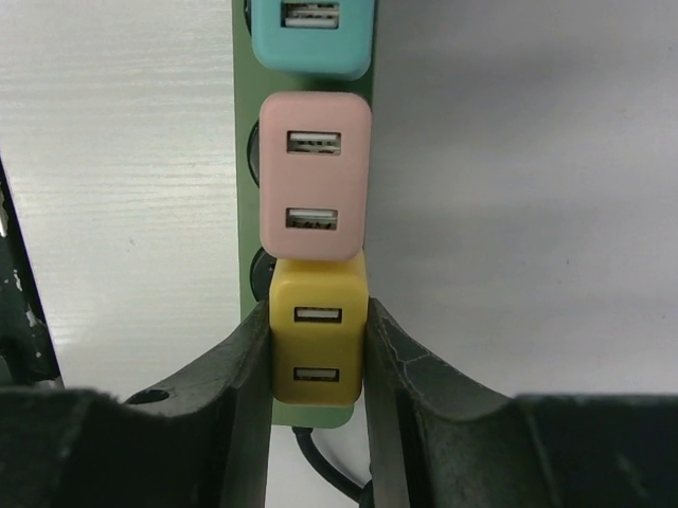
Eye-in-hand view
Does the point at (x=174, y=260) lie beyond 300 millimetres of the camera?
A) No
B) Yes
Answer:
A)
Checking: how far is the point at (x=148, y=56) from my camera right now?
A) 172 millimetres
B) 79 millimetres
Answer:
A)
What's the camera depth reading for the point at (x=180, y=219)?
A) 193 millimetres
B) 93 millimetres
Answer:
A)
